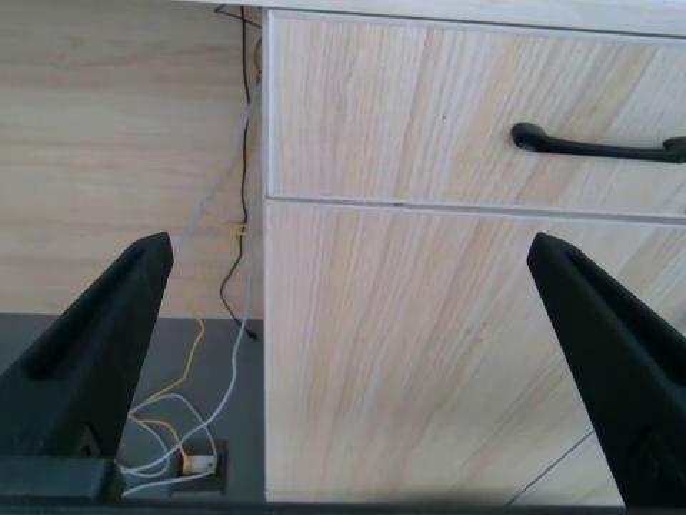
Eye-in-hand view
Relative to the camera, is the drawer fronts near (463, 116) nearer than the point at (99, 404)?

No

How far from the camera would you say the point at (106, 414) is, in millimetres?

88 mm

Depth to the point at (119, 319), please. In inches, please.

3.7 in

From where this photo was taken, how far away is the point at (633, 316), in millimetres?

103 mm

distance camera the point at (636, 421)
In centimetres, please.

8.9 cm

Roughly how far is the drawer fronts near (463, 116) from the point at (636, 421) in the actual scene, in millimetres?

246 mm

